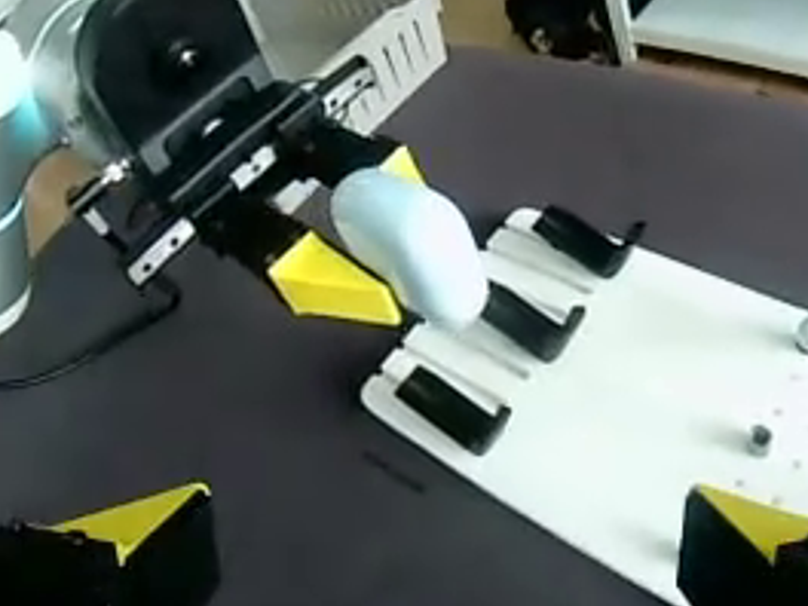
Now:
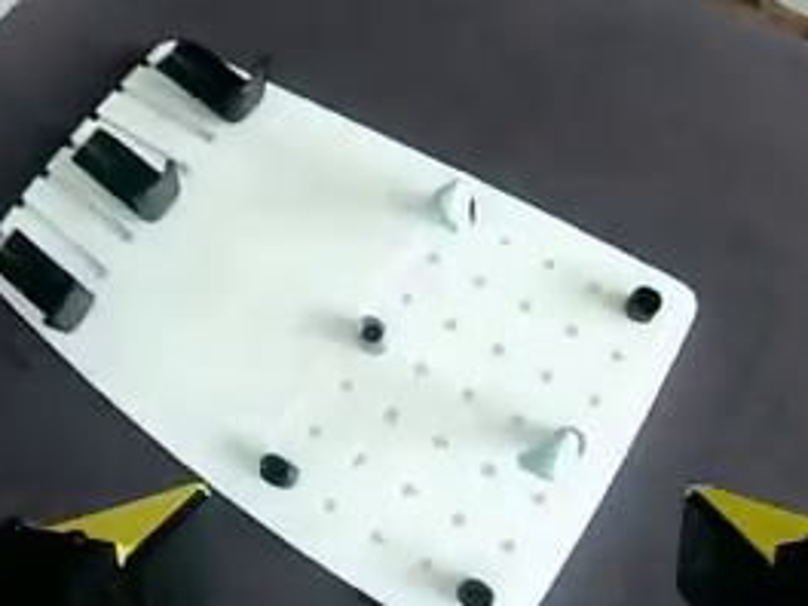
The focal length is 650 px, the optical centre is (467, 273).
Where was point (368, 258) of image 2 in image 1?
[745, 381]
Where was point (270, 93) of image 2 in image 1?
[635, 253]
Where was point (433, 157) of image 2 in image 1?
[769, 295]
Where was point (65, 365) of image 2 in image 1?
[468, 485]
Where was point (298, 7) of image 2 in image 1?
[632, 178]
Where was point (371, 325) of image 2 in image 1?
[761, 433]
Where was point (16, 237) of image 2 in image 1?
[421, 375]
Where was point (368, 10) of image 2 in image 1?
[694, 179]
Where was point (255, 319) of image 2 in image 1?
[657, 436]
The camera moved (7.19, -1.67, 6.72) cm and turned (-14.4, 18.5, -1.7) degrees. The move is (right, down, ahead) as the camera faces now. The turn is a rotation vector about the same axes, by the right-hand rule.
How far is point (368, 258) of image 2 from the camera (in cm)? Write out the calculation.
Same point in image 1: (745, 381)
Lens distortion: too large to triangulate
Estimated depth ≈ 25.4 cm
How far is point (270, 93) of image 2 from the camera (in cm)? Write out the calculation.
Same point in image 1: (635, 253)
Lens distortion: too large to triangulate
Estimated depth ≈ 29.2 cm
